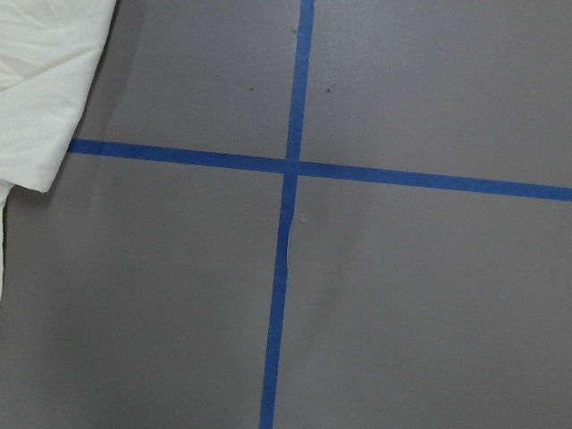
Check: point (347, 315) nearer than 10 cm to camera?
nope
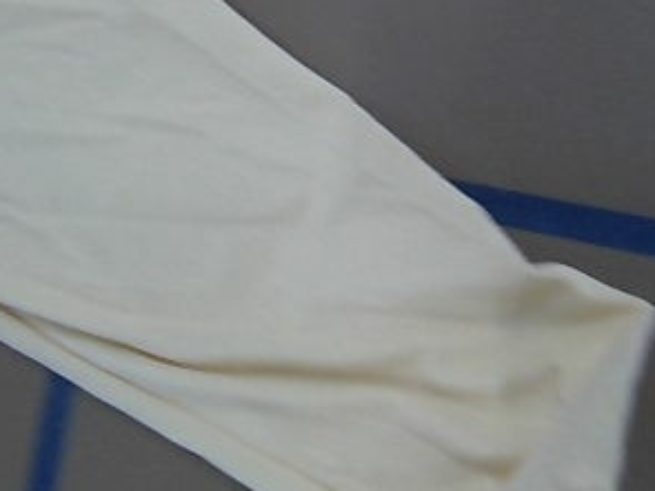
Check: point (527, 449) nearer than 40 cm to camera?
yep
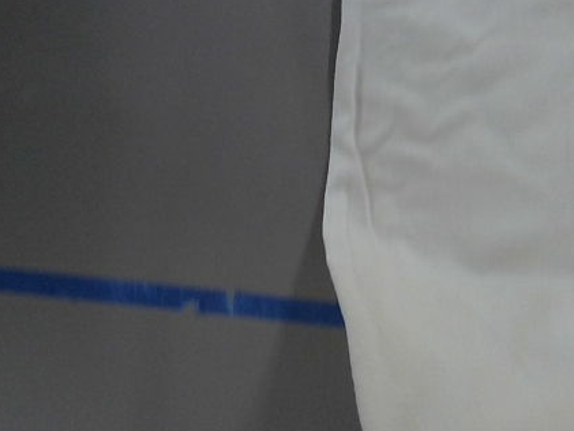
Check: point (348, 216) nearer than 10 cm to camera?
nope
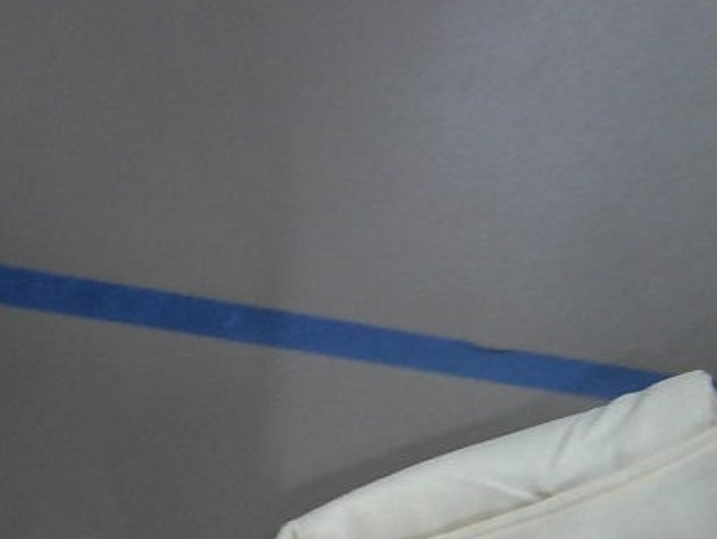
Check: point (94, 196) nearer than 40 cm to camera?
yep
